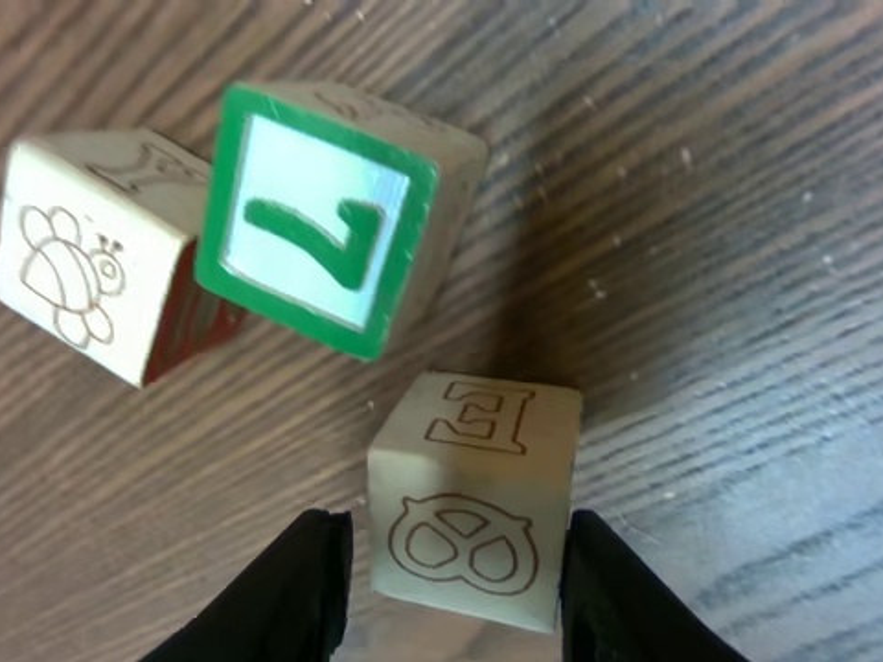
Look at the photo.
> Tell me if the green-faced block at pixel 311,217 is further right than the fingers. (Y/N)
N
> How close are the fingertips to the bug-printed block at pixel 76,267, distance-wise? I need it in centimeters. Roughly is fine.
7 centimeters
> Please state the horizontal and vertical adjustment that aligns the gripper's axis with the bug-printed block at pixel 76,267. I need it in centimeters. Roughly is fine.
left: 5 centimeters and up: 4 centimeters
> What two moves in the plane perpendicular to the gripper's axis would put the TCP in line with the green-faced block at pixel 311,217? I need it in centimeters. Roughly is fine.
left: 2 centimeters and up: 5 centimeters
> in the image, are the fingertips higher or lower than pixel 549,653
higher
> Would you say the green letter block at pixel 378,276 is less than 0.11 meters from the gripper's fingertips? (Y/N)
Y
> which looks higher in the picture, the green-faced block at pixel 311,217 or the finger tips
the green-faced block at pixel 311,217
